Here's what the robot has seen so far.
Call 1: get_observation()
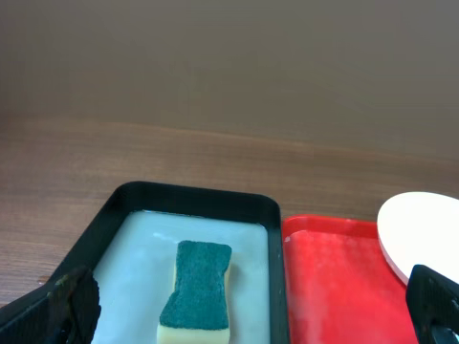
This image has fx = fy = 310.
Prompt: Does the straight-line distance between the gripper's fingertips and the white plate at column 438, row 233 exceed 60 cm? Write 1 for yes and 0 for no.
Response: 0

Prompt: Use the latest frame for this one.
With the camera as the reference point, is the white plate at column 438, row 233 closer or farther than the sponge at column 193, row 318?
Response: farther

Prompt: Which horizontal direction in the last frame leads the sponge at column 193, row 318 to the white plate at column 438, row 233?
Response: right

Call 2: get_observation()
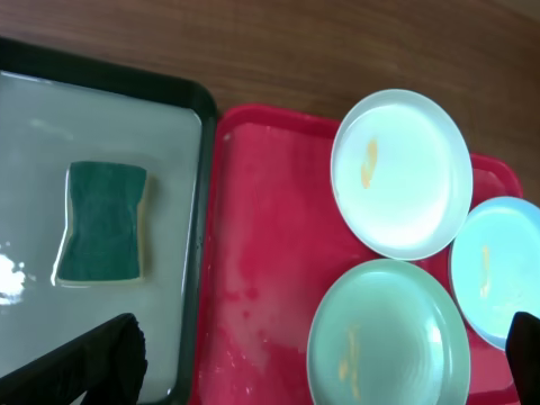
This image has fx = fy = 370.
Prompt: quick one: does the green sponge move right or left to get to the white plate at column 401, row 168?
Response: right

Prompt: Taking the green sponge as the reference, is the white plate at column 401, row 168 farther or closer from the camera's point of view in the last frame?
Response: farther

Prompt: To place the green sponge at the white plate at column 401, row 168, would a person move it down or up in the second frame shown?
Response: up

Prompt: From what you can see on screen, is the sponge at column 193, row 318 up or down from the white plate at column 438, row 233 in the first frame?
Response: down

